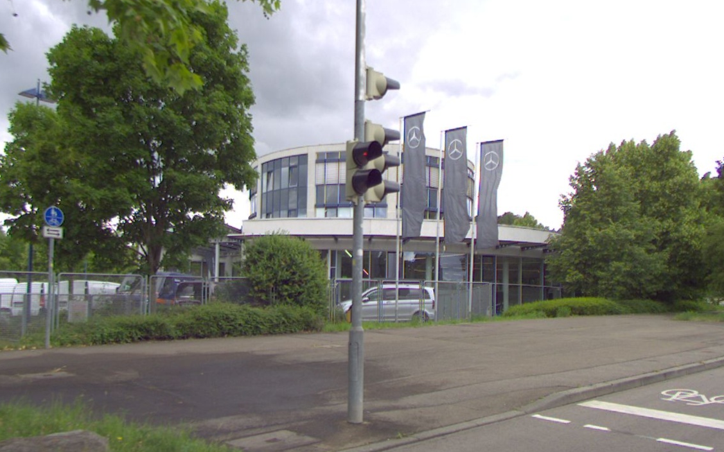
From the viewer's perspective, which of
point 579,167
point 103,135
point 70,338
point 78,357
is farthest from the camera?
point 579,167

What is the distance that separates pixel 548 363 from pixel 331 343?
5.14 m

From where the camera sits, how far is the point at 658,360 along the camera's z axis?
1173 centimetres

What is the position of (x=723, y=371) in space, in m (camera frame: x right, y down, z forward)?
(6.23, 2.46, 11.74)

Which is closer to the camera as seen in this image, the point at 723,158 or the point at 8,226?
the point at 8,226

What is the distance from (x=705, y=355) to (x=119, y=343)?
1206cm

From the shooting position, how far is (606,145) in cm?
3918

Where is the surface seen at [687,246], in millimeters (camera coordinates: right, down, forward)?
(19419, 1270, 41132)

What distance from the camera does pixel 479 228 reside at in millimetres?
28277

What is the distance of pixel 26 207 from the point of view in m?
22.5

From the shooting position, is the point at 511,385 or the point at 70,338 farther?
the point at 70,338

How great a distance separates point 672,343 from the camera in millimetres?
15642

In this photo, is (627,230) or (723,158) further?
(627,230)

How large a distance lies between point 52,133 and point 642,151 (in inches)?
1505

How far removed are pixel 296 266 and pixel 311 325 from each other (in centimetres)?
182

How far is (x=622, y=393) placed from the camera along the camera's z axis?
29.4 ft

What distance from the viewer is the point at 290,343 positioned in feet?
47.2

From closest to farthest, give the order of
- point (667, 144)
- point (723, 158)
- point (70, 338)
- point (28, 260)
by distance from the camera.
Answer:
point (70, 338) → point (28, 260) → point (723, 158) → point (667, 144)

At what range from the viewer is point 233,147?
1737cm

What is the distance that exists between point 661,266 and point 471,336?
25.0m

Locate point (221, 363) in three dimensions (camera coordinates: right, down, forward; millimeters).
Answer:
(-2443, 2293, 10717)

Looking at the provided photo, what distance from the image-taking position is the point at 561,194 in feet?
126

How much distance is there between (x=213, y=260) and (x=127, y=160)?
26.7 meters
